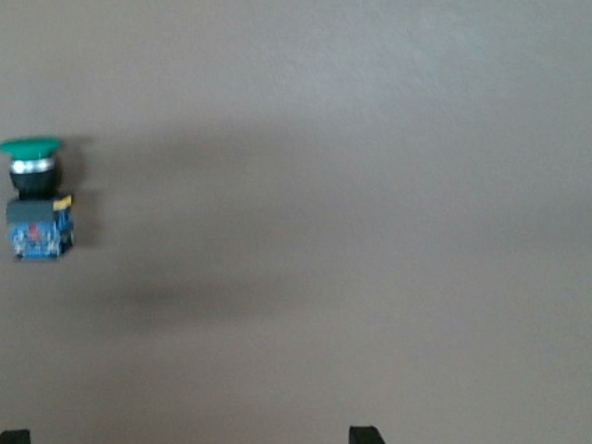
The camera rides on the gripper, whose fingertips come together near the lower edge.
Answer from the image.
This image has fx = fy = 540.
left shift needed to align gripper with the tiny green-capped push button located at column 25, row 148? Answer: Yes.
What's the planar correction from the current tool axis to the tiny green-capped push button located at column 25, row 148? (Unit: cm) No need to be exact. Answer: left 11; up 10
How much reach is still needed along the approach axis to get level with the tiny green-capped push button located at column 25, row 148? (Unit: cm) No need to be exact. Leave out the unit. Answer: 19
